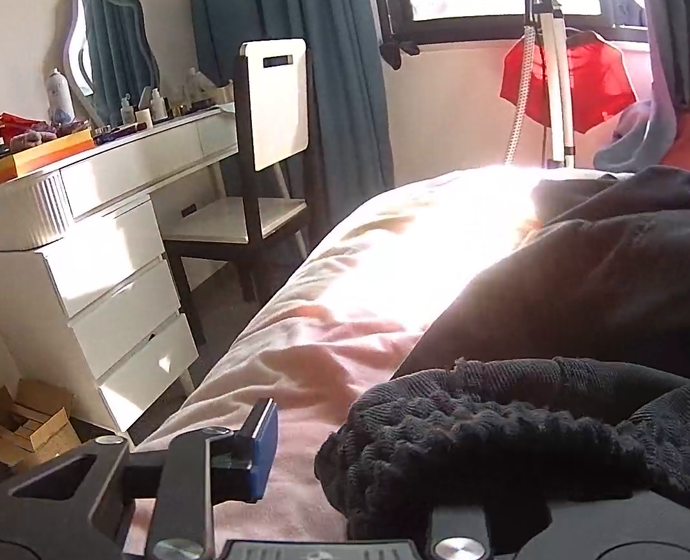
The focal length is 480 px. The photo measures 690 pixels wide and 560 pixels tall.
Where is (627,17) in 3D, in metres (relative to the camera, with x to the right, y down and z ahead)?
(1.117, -1.034, 1.453)

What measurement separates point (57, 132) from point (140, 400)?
80.9cm

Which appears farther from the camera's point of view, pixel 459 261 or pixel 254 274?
pixel 254 274

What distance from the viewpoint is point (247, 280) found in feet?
6.776

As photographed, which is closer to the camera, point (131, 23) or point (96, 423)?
point (96, 423)

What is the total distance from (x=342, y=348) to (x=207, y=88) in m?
1.622

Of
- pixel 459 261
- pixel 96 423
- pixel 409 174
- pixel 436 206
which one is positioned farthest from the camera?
pixel 409 174

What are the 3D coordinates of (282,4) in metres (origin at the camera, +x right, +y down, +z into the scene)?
(-0.249, -1.151, 1.771)

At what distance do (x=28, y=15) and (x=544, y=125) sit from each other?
1698 millimetres

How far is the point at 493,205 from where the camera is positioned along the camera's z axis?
63.3cm

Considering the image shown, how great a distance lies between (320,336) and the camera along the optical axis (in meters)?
0.445

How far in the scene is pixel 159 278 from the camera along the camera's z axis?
1349 millimetres

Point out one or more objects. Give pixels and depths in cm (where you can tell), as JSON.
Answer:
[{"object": "white dresser", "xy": [90, 259], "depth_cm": 111.2}, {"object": "waistband", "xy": [497, 446]}, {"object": "chair", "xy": [264, 155], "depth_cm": 140.5}]

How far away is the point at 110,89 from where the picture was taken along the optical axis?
1.522 meters

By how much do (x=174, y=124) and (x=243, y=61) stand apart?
0.310 metres

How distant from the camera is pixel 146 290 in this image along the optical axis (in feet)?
4.265

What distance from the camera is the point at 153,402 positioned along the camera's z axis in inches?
57.88

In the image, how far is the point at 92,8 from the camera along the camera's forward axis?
1.339 meters
